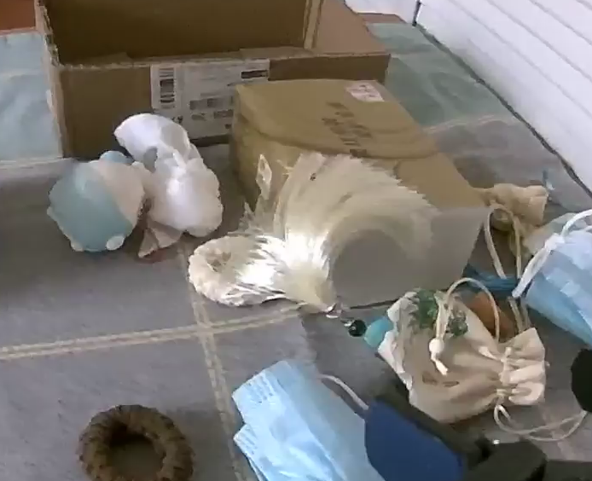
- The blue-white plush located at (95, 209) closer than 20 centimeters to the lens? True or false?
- False
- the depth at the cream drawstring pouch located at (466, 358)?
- 27.8 centimeters
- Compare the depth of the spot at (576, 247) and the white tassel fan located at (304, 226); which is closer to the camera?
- The white tassel fan located at (304, 226)
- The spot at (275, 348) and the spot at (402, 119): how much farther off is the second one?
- 5.9 centimeters
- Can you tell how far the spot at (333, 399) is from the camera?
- 24.2 centimeters
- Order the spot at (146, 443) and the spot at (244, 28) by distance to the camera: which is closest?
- The spot at (146, 443)
